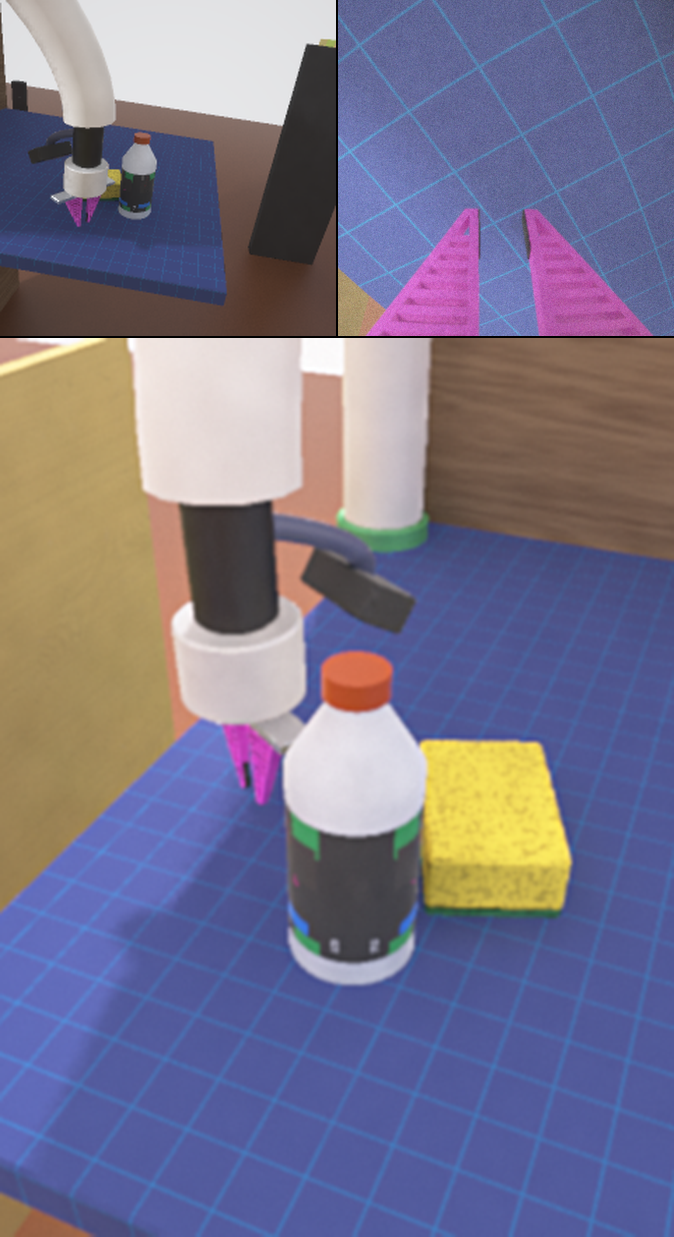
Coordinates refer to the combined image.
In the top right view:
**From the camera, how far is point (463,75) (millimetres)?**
112 mm.

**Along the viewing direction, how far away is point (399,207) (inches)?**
5.3 in.

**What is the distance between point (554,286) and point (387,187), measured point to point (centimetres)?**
7.3 cm.

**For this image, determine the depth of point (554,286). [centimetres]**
9.3 cm.

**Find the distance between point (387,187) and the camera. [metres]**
0.130 m.

